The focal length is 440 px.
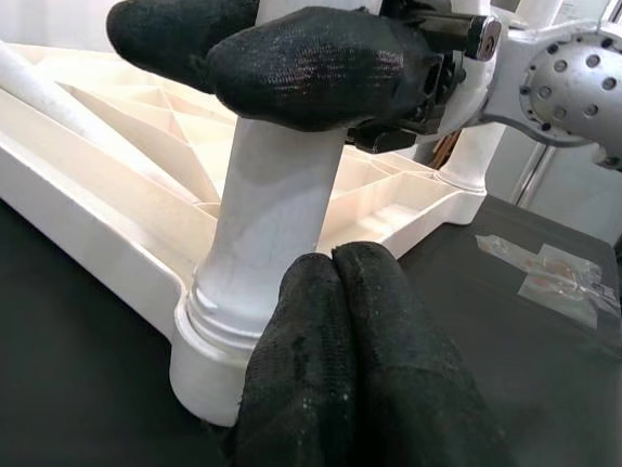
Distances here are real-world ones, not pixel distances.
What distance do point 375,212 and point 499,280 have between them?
0.392 feet

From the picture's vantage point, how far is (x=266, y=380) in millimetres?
61

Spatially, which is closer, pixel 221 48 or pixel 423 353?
pixel 423 353

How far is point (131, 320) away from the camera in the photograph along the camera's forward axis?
20.6 cm

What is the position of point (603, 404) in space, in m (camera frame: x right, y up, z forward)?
(0.169, -0.099, 0.259)

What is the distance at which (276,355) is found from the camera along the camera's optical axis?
63mm

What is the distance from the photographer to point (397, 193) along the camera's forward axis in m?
0.437

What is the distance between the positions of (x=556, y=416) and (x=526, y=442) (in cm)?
3.6

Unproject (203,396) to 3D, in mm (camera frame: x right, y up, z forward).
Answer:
(-40, -60, 163)

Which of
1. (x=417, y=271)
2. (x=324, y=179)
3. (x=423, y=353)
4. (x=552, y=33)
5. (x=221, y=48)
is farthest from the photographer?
(x=417, y=271)

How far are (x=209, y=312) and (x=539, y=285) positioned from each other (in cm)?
33.0

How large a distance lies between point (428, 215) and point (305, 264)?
0.968 feet

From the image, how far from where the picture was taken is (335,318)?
0.069m

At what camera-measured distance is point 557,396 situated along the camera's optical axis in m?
0.254

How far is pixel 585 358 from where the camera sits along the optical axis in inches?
11.90

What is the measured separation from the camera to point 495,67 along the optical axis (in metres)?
0.209

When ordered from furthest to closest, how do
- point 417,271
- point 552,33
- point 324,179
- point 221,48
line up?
point 417,271 → point 552,33 → point 324,179 → point 221,48

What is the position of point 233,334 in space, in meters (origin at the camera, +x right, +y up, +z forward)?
(-0.027, -0.036, 0.157)

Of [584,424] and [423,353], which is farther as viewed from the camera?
[584,424]

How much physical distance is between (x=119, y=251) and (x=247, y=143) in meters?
0.095

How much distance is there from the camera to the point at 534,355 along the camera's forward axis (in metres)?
0.286

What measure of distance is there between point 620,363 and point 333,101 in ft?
1.042

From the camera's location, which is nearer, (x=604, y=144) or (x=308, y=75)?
(x=308, y=75)
